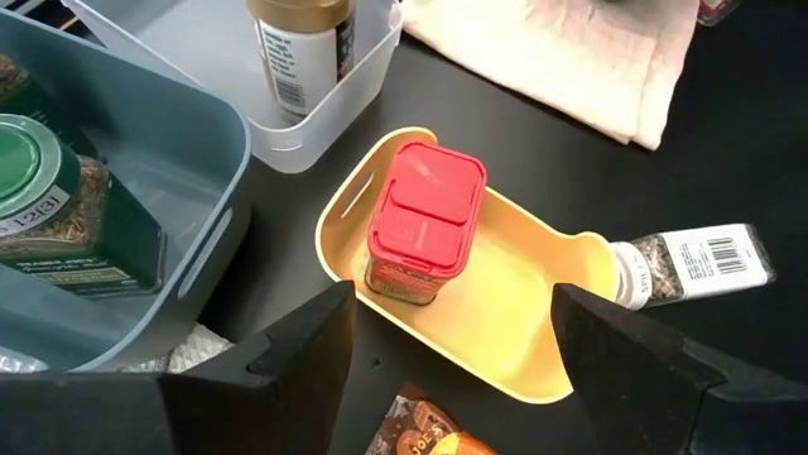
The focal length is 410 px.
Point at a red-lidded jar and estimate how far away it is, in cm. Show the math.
Position in the image: (427, 206)
Edge pixels: (375, 208), (472, 239)
Span in the image = √((472 - 375)² + (239 - 208)²) = 102 px
True span ≈ 4.8 cm
Distance from the camera = focal length · true span / span in the image = 410 · 4.8 / 102 = 19.3 cm
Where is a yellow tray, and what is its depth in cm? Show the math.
Position in the image: (484, 324)
Edge pixels: (423, 340), (508, 201)
Span in the image = √((508 - 423)² + (340 - 201)²) = 163 px
True span ≈ 10.3 cm
Distance from the camera = focal length · true span / span in the image = 410 · 10.3 / 163 = 25.9 cm
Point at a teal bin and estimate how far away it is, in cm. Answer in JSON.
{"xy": [169, 137], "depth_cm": 24.6}
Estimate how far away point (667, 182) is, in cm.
32.4
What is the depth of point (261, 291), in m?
0.253
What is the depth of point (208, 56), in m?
0.303
